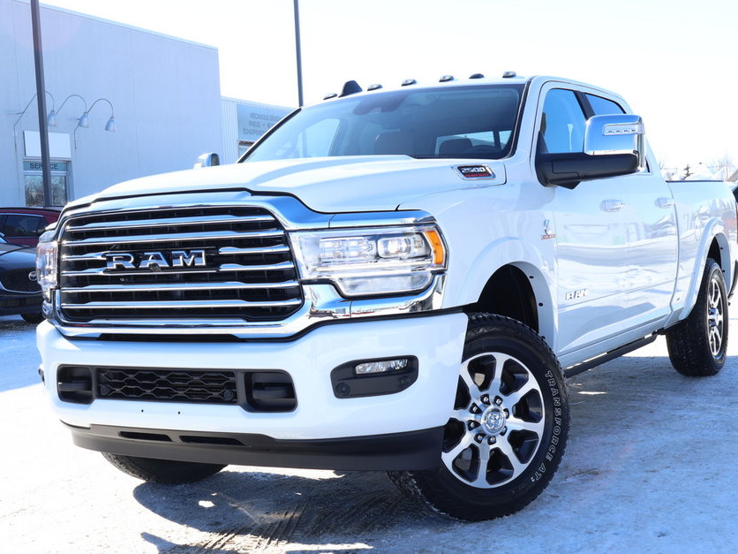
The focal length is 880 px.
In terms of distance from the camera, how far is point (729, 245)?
666 centimetres

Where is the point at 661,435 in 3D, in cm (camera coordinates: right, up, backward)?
(161, -87, -483)

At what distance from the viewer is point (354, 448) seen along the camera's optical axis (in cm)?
310

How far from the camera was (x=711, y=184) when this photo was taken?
651 cm

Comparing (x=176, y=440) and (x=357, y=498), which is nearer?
(x=176, y=440)

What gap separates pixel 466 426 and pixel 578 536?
0.59 metres

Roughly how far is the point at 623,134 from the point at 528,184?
1.89 ft

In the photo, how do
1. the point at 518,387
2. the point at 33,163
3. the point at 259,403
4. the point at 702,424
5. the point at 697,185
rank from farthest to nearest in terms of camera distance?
the point at 33,163 → the point at 697,185 → the point at 702,424 → the point at 518,387 → the point at 259,403

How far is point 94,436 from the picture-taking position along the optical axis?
354 centimetres

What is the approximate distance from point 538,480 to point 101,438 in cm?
179

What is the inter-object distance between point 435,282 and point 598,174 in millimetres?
1351

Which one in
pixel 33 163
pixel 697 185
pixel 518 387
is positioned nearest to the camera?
pixel 518 387

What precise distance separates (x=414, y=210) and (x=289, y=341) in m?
0.65

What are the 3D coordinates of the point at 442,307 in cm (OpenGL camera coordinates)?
(27, -11, -318)

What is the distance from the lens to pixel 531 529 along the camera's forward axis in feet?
11.4

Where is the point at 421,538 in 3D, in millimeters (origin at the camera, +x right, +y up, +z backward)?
(204, -1014, -3419)

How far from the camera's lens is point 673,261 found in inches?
219

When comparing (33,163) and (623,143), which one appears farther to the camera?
(33,163)

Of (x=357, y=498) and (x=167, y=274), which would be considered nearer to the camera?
(x=167, y=274)

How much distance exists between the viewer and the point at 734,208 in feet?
22.6

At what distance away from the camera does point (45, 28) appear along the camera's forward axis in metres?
26.3

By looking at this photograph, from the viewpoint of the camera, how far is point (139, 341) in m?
3.37

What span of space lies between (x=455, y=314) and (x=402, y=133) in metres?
1.63
